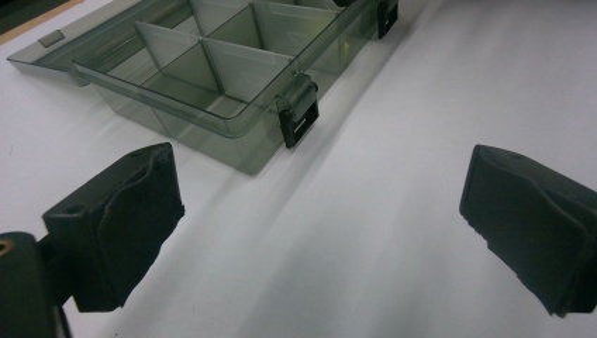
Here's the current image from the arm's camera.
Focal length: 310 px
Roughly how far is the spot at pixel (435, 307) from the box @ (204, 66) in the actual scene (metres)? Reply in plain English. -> Measured in 3D, the distance from the spot at pixel (435, 307) to the box @ (204, 66) is 0.170 meters.
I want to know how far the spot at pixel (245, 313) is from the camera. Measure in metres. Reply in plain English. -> The depth at the spot at pixel (245, 313) is 0.117 meters.
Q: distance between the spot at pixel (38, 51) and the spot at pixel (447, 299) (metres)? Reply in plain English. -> Straight-line distance, the spot at pixel (38, 51) to the spot at pixel (447, 299): 0.369 meters.
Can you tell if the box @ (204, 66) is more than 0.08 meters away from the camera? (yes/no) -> Yes.
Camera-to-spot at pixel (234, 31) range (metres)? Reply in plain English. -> In camera coordinates, the spot at pixel (234, 31) has a depth of 0.192 meters.
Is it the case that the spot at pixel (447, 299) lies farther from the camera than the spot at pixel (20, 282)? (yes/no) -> Yes.
